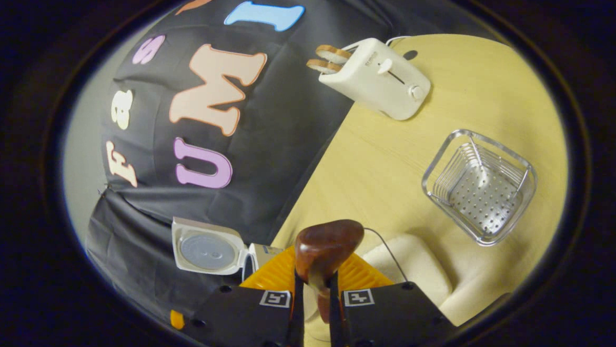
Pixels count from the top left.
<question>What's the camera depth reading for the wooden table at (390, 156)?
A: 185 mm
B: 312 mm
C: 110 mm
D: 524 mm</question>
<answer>B</answer>
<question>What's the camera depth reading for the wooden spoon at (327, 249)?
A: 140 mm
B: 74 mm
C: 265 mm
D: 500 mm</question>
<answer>B</answer>
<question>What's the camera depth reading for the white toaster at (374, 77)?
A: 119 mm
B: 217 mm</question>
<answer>B</answer>
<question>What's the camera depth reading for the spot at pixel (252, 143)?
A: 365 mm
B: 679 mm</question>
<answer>B</answer>
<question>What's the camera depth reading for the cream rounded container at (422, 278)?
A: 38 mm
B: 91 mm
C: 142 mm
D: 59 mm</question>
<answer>C</answer>
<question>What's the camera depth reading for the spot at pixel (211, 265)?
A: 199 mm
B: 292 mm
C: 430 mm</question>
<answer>C</answer>
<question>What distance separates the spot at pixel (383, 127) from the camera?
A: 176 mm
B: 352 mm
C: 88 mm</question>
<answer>B</answer>
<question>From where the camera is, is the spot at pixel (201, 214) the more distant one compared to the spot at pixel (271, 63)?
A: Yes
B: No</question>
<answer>A</answer>
